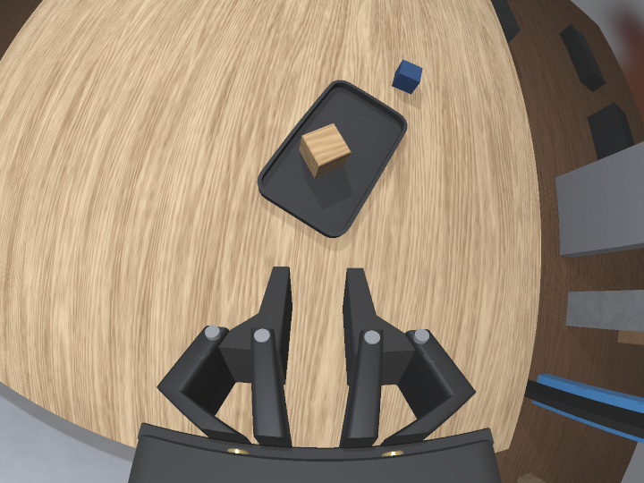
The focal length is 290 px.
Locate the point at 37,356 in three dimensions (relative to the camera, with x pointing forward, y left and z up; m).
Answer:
(0.241, 0.397, -0.160)

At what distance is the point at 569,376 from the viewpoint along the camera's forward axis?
4.109 feet

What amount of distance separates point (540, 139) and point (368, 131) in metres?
1.808

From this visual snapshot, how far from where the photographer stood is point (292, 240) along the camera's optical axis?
0.317 metres

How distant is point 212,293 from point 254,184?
13.0 cm

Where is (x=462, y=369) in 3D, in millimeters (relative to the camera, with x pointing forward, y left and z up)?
(327, -186, -170)

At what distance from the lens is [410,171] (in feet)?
1.147

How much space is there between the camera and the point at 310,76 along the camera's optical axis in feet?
1.141

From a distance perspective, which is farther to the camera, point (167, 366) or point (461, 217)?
point (461, 217)

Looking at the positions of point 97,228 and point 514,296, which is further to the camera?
point 514,296

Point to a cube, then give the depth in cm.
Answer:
[324, 150], 29.1 cm

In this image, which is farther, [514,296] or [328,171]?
[514,296]

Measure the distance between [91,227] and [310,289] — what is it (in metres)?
0.284

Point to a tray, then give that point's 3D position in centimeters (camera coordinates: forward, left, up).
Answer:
[346, 182], at (33.1, -2.9, 6.8)

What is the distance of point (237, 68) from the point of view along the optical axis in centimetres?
33.5

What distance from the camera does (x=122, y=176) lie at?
11.60 inches

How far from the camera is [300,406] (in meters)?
0.294

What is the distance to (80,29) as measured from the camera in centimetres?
30.5

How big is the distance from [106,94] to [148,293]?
29.8 cm
